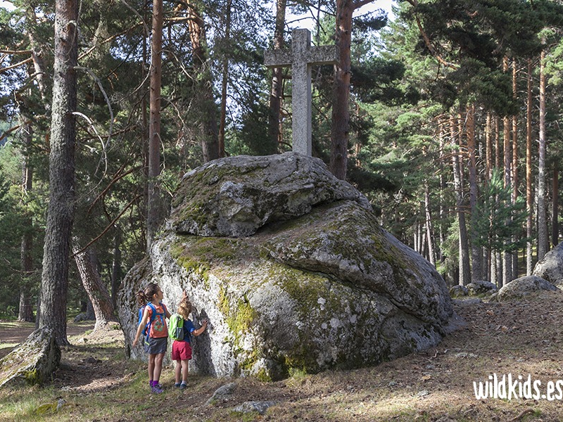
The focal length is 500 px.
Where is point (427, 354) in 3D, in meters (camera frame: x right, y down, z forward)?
(1.86, 1.82, 6.33)

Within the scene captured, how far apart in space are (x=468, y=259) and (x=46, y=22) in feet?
61.5

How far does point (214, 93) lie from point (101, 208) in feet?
14.3

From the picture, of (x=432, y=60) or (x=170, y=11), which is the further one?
(x=432, y=60)

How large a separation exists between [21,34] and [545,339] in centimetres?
1653

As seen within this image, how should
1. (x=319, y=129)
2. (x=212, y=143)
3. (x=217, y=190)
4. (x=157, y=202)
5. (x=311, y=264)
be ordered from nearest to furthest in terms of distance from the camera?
(x=311, y=264)
(x=217, y=190)
(x=157, y=202)
(x=212, y=143)
(x=319, y=129)

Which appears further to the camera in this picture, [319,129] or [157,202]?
[319,129]

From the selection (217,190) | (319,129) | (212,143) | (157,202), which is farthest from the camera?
(319,129)

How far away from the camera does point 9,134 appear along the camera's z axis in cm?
1562

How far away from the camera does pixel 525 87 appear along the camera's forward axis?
1031 inches

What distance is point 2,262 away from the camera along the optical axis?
21.9 metres

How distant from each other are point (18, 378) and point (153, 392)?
2312 mm

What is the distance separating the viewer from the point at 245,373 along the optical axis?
6001mm

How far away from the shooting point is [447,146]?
815 inches

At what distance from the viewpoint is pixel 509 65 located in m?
25.2

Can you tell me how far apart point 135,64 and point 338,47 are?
550 cm

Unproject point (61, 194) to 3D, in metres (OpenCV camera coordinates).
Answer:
(-4.27, -0.32, 9.60)

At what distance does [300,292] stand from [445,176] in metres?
26.5

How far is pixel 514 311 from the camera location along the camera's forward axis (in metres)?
8.50

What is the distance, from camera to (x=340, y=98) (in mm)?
12049

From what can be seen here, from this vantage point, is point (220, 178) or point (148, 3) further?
point (148, 3)

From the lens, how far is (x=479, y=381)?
4983 millimetres

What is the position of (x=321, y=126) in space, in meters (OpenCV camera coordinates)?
(1.68, -3.55, 20.95)
